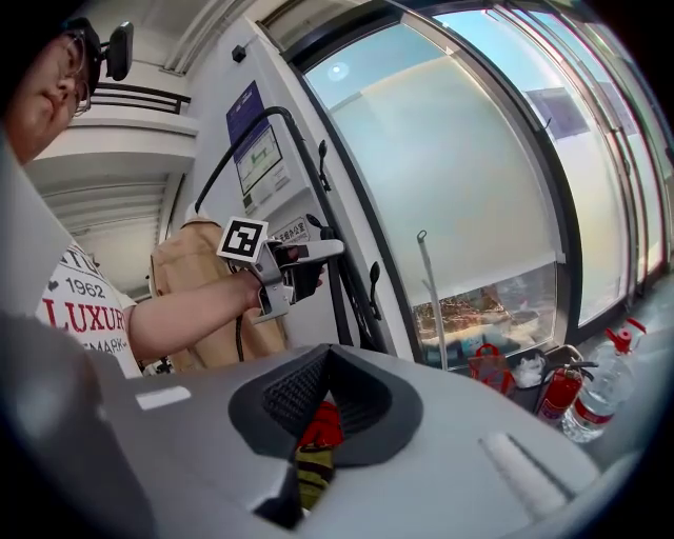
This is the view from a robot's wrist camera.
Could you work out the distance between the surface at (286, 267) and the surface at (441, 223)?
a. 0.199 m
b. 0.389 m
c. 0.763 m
c.
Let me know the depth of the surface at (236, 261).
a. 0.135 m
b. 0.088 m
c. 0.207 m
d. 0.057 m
c.
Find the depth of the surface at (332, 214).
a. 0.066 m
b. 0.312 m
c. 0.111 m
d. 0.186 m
b.
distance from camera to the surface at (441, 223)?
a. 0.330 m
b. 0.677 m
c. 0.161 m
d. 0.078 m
b.
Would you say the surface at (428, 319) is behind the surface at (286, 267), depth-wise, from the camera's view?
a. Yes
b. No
a.
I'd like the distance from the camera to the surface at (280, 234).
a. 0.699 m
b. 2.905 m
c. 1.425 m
a.
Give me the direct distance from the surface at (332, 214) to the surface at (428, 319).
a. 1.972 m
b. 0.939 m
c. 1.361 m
b.
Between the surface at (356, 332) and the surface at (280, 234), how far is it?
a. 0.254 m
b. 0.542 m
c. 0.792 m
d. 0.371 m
b.
